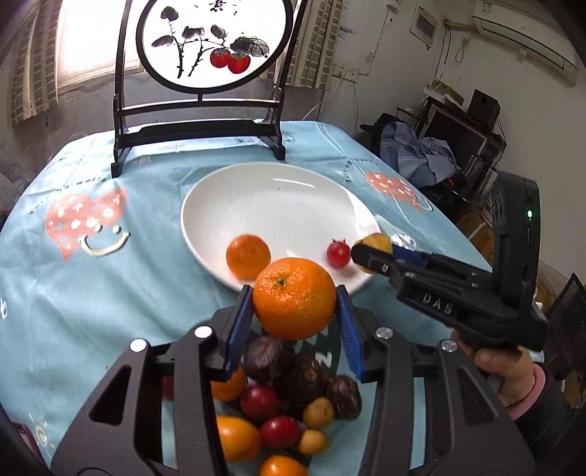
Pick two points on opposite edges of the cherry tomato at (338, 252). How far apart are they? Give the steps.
Physical size ≈ 3.3 cm
Edge pixels: (338, 240), (338, 269)
Size in the image = 269 - 240 = 29 px
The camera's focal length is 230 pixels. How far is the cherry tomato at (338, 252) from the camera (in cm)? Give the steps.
Distance from the camera = focal length · physical size / size in the image = 230 · 3.3 / 29 = 26.2 cm
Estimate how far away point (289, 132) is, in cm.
59.9
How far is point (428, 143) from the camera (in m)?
1.089
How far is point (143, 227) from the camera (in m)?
0.242
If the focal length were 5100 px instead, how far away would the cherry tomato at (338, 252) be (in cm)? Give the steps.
Distance from the camera = focal length · physical size / size in the image = 5100 · 3.3 / 29 = 580.3 cm
